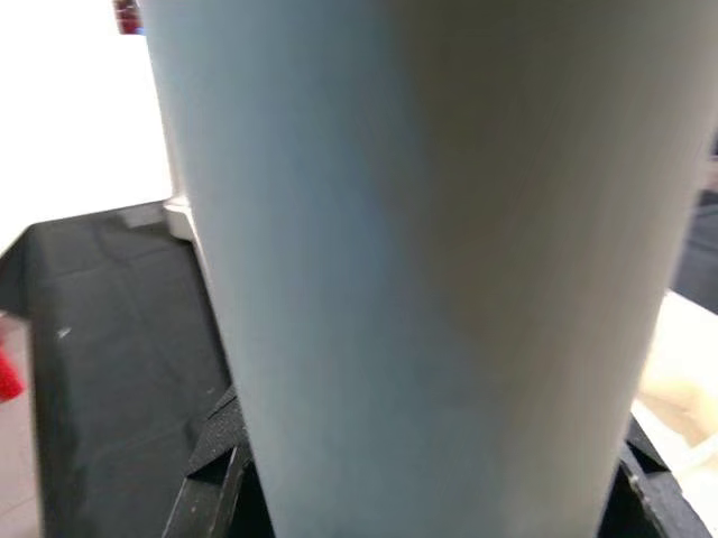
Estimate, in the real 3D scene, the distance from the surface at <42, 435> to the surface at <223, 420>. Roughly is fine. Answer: 0.25 metres.
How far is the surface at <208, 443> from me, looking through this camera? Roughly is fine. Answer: 0.07 metres.
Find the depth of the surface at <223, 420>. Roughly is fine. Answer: 0.07 metres.
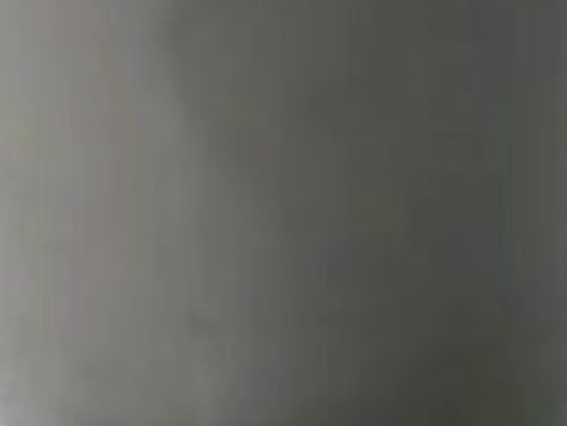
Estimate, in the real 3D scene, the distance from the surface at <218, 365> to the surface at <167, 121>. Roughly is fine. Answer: 0.02 metres.
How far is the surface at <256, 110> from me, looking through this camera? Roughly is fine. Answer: 0.05 metres.
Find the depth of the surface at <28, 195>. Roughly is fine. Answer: 0.06 metres.
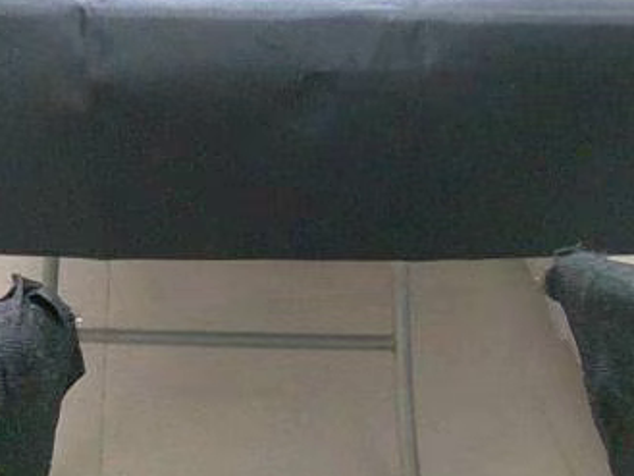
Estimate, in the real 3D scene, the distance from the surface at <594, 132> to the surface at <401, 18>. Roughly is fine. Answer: 0.09 metres.
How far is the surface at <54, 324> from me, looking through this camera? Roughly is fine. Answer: 0.10 metres.
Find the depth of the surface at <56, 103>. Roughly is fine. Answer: 0.29 metres.
